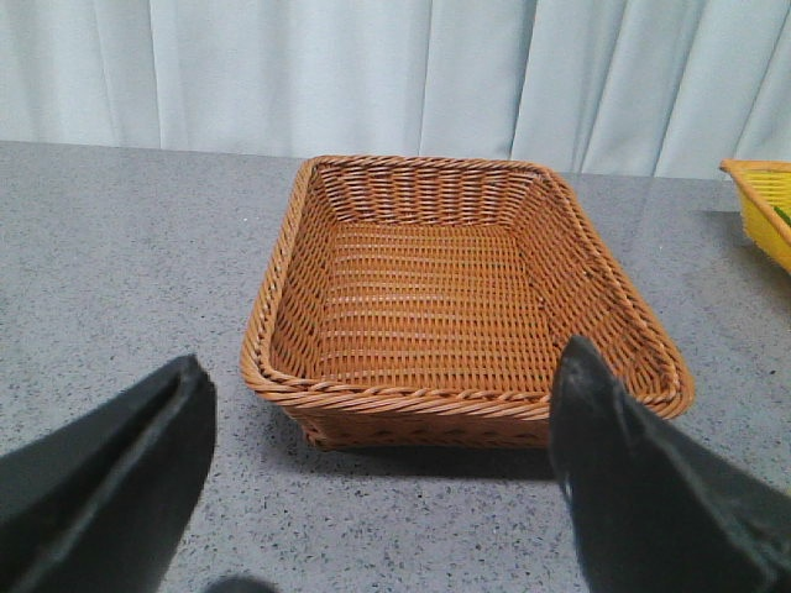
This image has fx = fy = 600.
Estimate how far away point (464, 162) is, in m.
0.584
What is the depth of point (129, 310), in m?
0.457
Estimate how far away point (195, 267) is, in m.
0.517
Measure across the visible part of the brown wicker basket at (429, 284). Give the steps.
True size ≈ 24.3 cm
Edge pixels: (256, 302), (643, 302)
Size in the image = 643 − 256 = 387 px
